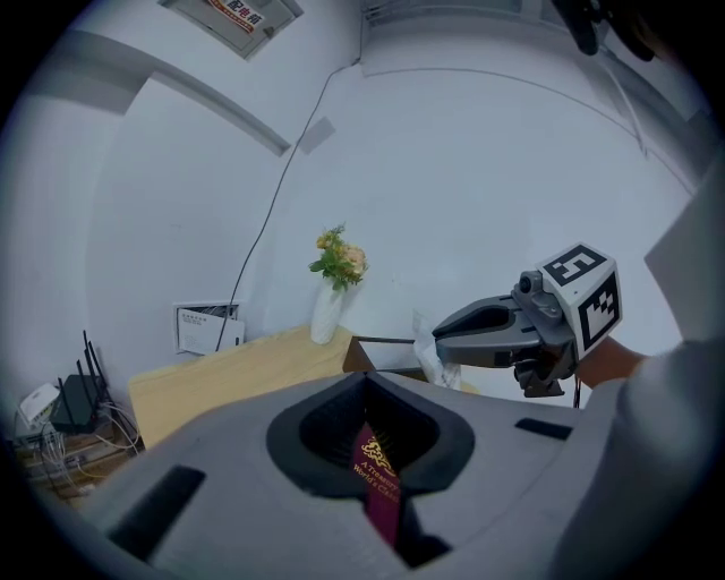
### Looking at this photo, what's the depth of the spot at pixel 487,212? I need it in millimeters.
431 mm

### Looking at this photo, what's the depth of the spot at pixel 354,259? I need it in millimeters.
450 mm

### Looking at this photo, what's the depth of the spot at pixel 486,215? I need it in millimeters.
432 mm

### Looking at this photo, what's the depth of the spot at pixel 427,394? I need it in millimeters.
76 mm

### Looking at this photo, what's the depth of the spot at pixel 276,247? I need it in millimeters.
763 mm

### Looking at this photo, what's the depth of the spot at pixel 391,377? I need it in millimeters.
101 mm

